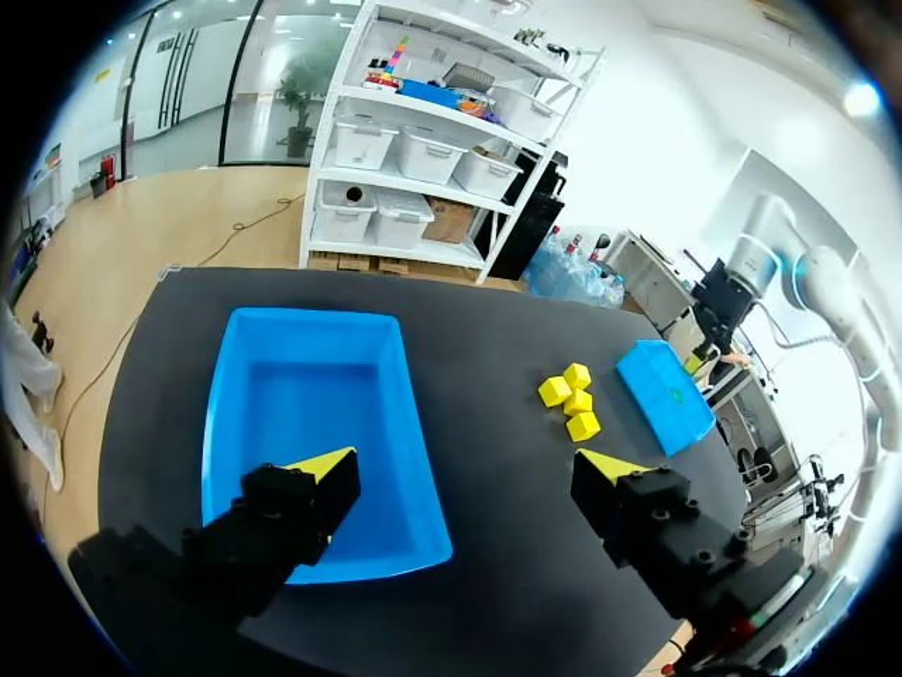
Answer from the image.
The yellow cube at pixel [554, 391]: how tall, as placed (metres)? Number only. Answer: 0.029
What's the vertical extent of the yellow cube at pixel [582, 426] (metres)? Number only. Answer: 0.030
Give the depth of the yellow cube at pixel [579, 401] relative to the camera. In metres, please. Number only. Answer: 0.388
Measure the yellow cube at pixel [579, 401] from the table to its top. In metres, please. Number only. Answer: 0.029
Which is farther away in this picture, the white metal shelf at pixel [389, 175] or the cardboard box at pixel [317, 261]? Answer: cardboard box
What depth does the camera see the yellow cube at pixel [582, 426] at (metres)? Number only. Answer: 0.360
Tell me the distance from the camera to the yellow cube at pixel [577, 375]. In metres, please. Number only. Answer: 0.424
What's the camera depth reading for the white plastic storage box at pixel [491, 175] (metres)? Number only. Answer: 1.367
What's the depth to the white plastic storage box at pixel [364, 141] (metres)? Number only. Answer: 1.055
